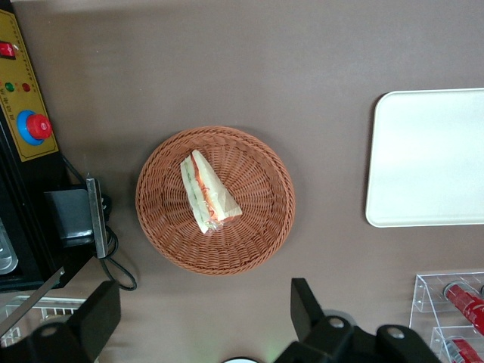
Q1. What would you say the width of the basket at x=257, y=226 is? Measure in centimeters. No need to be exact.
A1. 29 centimeters, roughly.

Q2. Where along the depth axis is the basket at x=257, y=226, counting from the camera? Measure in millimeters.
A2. Approximately 596 millimeters.

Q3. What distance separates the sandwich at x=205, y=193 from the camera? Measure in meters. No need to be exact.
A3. About 0.49 meters from the camera.

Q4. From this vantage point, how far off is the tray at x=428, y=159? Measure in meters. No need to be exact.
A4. Approximately 0.56 meters.

